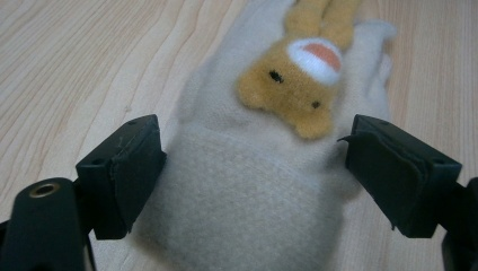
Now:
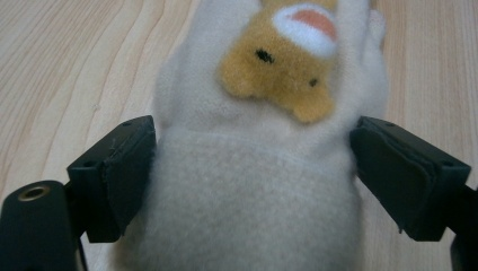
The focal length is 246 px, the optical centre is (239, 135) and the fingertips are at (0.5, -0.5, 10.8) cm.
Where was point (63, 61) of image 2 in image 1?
[101, 63]
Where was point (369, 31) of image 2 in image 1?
[378, 69]
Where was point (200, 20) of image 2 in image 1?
[230, 39]
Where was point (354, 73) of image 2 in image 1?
[358, 103]
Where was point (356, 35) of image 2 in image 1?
[365, 70]
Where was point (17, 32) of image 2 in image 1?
[62, 32]
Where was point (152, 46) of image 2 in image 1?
[183, 59]
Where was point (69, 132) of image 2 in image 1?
[101, 128]
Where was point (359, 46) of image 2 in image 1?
[366, 80]
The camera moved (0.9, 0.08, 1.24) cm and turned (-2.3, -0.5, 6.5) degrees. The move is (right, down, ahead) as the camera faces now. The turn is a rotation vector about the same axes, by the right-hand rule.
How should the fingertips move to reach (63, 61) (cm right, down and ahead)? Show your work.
Match in image 1: (101, 63)
Lens distortion: small
Without the rotation = (101, 63) rotated by (2.3, 0.5, -6.5) degrees = (94, 69)
Parallax in x = 94 - 63 = 31 px
Pixels from centre = 94 - 239 = -145 px
Depth = (focal length * move right - pixels from centre * move ahead) / parallax = (246 * 0.9 - (-145) * 1.24) / 31 = (221.4 - (-179.8)) / 31 = 401.2 / 31 = 12.9 cm
Right of the camera = (x - centre x) * depth / focal length = (63 - 239) * 12.9 / 246 = -9.2 cm
Down from the camera = (y - centre y) * depth / focal length = (61 - 135) * 12.9 / 246 = -3.9 cm
Offset = (right, down, depth) - fingertips = (-9.2, -3.9, 12.9) - (0.5, -0.5, 10.8) = (-9.7, -3.4, 2.1) cm
Would the fingertips close on that exact spot? no
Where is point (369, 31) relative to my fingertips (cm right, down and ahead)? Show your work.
Match in image 1: (378, 69)
Lens distortion: small
Without the rotation = (378, 69) rotated by (2.3, 0.5, -6.5) degrees = (374, 42)
Parallax in y = 42 - 31 = 11 px
Pixels from centre = 42 - 135 = -93 px
Depth = (focal length * move down - pixels from centre * move ahead) / parallax = (246 * 0.08 - (-93) * 1.24) / 11 = (19.68 - (-115.32)) / 11 = 135 / 11 = 12.3 cm
Right of the camera = (x - centre x) * depth / focal length = (369 - 239) * 12.3 / 246 = 6.5 cm
Down from the camera = (y - centre y) * depth / focal length = (31 - 135) * 12.3 / 246 = -5.2 cm
Offset = (right, down, depth) - fingertips = (6.5, -5.2, 12.3) - (0.5, -0.5, 10.8) = (6.0, -4.7, 1.5) cm
Would the fingertips close on that exact spot? no
